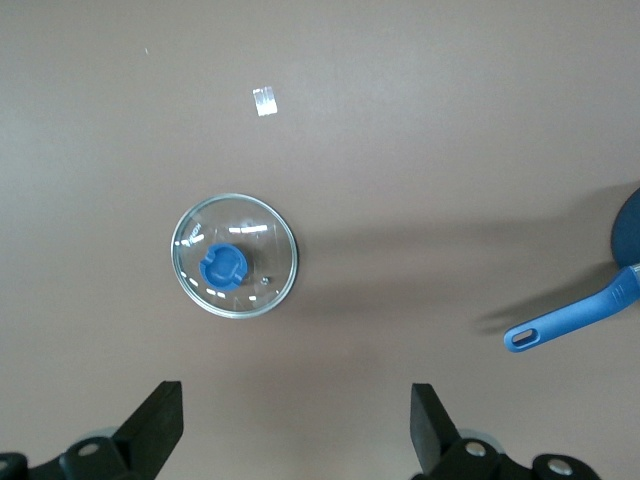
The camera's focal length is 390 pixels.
The lid is approximately 0.17 m in width.
